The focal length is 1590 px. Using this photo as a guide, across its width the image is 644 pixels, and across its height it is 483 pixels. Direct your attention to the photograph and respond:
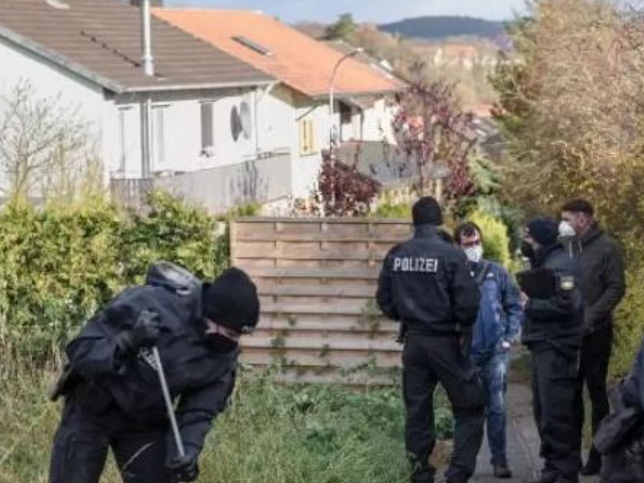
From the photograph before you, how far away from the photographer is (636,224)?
51.5 ft

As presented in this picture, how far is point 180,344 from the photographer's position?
720cm

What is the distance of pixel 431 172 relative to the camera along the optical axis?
35644 millimetres

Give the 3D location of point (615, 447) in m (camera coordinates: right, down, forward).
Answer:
(1.30, 0.91, 7.05)

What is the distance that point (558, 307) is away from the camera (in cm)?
1084

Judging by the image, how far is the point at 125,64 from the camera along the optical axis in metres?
38.1

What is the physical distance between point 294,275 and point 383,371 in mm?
1301

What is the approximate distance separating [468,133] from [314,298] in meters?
25.4

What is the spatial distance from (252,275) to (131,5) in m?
31.2

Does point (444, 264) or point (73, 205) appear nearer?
point (444, 264)

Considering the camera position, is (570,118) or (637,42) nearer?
(637,42)

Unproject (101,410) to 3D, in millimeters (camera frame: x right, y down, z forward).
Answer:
(-1013, 776, 7342)

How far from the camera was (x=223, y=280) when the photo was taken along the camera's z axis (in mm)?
7051

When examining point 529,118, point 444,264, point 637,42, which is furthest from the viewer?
point 529,118

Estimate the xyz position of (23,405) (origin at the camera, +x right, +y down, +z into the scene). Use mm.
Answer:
(-2267, 1244, 12201)

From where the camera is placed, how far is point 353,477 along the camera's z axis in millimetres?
10668

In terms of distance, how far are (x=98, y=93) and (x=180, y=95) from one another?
3821 mm

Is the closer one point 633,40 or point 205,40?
point 633,40

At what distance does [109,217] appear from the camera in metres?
15.0

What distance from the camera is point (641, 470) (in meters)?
7.02

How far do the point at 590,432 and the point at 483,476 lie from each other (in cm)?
158

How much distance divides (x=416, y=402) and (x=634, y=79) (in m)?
11.0

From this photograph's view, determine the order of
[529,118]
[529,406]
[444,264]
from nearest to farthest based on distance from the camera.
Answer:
1. [444,264]
2. [529,406]
3. [529,118]
